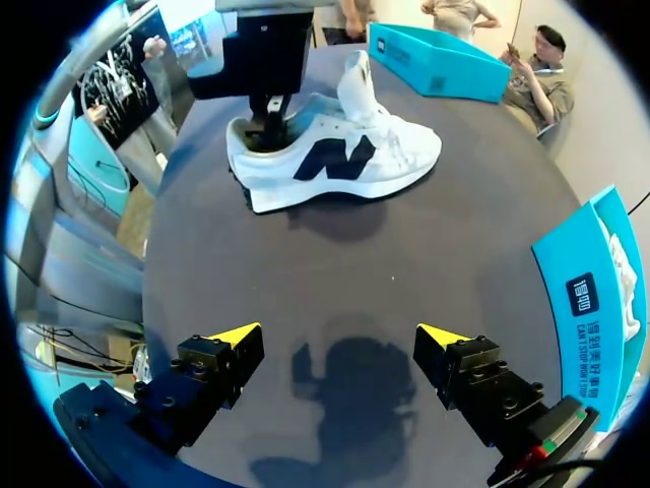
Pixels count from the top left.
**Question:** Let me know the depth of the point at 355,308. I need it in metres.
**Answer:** 0.230 metres

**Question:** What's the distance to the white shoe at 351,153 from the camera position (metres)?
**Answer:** 0.224 metres

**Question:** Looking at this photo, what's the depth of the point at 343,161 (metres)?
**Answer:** 0.229 metres

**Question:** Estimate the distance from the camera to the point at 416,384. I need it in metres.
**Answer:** 0.193 metres

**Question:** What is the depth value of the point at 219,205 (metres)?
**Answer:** 0.297 metres

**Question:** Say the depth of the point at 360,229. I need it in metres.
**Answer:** 0.266 metres

